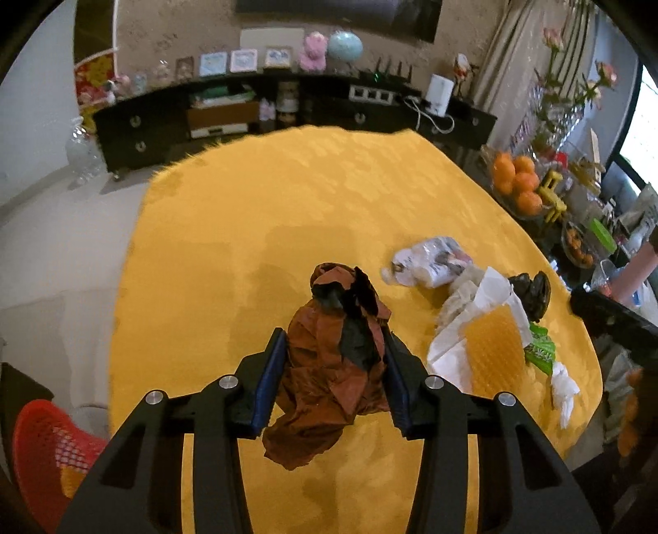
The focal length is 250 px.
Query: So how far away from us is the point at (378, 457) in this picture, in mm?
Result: Somewhere near 144 mm.
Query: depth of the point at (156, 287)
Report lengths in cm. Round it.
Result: 20 cm from the camera.
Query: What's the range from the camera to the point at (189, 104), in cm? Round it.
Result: Estimated at 87 cm.
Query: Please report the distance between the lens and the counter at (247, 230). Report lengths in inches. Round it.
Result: Approximately 10 in.
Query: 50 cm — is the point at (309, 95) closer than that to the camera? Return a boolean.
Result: False
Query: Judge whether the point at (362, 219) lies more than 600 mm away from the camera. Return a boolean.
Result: False
